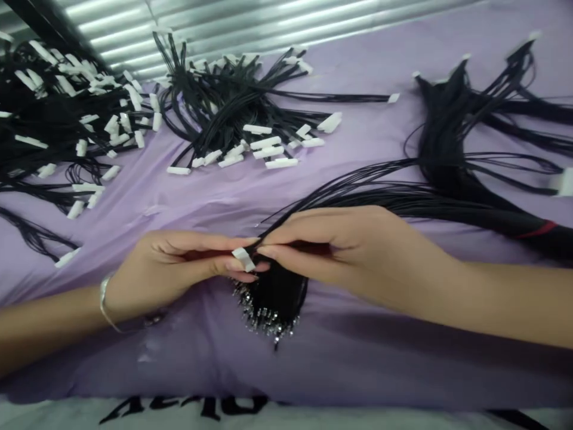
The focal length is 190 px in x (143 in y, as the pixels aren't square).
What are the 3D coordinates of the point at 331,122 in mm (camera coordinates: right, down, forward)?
(51, -147, 247)

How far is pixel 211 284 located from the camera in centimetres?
15.9

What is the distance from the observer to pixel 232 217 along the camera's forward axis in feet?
0.644

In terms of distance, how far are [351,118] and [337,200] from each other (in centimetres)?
15.8

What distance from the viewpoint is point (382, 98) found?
0.282m

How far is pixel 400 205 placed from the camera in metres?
0.199

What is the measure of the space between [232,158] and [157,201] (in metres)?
0.113

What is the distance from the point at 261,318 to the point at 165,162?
26.2cm

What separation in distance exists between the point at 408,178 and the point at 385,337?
0.190 metres

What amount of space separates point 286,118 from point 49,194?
1.182 feet

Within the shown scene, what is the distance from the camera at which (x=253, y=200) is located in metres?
0.205

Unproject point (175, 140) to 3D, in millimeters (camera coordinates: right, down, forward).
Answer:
(-163, -149, 248)

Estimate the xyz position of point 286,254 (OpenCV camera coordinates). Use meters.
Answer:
(-0.001, 0.034, 0.128)

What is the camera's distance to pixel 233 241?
0.424 ft

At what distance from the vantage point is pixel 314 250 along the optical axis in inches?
5.11

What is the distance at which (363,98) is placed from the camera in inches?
11.11

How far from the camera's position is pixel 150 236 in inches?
4.53
